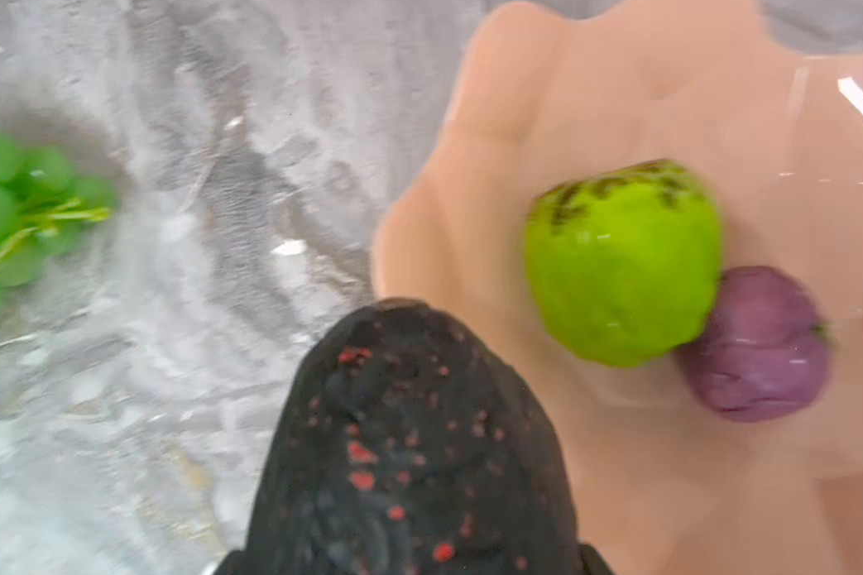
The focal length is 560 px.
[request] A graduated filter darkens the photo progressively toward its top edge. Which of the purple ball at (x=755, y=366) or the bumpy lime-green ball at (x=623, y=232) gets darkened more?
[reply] the bumpy lime-green ball
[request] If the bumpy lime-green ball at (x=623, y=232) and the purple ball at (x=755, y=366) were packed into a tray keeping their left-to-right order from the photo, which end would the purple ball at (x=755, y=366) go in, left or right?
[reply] right
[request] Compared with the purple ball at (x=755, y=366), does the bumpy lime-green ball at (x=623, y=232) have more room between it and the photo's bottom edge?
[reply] yes
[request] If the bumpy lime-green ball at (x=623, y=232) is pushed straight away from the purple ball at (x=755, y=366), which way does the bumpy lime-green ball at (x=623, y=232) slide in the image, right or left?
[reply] left
